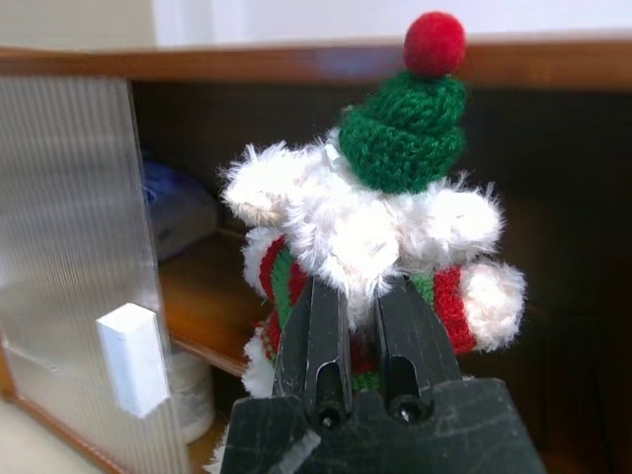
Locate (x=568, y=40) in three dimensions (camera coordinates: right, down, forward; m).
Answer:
(0.070, -0.054, 0.102)

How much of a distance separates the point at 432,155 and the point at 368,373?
0.186ft

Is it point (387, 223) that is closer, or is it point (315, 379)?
point (315, 379)

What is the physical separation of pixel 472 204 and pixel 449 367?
50mm

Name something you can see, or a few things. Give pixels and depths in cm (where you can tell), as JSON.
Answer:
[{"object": "toy", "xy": [364, 231], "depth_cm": 9.6}, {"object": "bluish-purple soft pack", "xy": [173, 206]}]

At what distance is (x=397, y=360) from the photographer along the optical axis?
0.236 ft

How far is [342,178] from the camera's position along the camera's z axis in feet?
0.343

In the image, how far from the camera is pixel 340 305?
0.276 feet

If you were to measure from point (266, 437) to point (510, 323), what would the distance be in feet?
0.255

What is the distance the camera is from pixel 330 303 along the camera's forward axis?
0.084 meters

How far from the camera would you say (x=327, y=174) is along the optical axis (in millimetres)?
107

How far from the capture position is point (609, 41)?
0.098 metres

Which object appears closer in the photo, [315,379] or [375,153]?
[315,379]

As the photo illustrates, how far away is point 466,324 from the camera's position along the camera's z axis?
0.340 ft

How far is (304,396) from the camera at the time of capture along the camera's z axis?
2.69 inches

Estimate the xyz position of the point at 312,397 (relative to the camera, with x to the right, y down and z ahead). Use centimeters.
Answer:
(0.0, 2.8, 6.7)

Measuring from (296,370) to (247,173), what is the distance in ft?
0.215
